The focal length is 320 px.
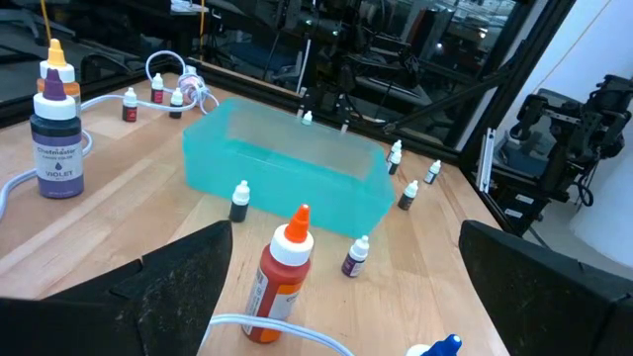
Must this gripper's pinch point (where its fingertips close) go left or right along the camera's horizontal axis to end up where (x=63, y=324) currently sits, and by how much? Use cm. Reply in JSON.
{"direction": "left", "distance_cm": 4.7}

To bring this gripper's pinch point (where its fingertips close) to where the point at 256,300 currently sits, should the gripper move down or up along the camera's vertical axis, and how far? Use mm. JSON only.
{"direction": "down", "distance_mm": 65}

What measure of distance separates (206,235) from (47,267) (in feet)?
0.778

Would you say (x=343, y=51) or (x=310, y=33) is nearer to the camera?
(x=310, y=33)

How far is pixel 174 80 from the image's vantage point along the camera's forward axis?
26.67 inches

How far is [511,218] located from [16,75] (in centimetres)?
311.4

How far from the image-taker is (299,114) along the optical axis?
72.0 cm

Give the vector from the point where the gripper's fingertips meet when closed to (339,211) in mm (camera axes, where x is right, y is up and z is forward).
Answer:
(14, -15, 268)

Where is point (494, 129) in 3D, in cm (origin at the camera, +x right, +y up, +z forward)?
(40.8, 12.4, 74.4)

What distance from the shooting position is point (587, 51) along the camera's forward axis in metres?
0.762

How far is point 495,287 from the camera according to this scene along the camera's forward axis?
88 mm

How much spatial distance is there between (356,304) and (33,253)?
0.274 meters

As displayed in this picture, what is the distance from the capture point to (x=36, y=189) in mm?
303

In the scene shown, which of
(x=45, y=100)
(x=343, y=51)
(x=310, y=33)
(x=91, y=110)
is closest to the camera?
(x=45, y=100)

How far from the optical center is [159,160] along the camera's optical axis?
1.338 feet

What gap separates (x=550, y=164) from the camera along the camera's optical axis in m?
0.750

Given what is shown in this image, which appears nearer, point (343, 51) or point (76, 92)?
point (76, 92)

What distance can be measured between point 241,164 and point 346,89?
1.408 feet

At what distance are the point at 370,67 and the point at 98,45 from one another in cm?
353.7

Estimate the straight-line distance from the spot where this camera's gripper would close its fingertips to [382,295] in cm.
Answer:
24.8

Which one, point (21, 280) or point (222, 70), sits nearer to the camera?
point (21, 280)

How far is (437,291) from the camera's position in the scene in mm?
363

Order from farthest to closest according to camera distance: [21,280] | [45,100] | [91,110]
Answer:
[91,110]
[45,100]
[21,280]

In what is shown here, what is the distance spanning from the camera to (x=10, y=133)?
1.180ft

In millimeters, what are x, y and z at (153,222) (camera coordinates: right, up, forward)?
(-164, -41, 315)

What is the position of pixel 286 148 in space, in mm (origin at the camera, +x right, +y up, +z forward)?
(-55, 55, 532)

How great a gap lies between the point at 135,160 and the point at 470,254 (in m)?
0.403
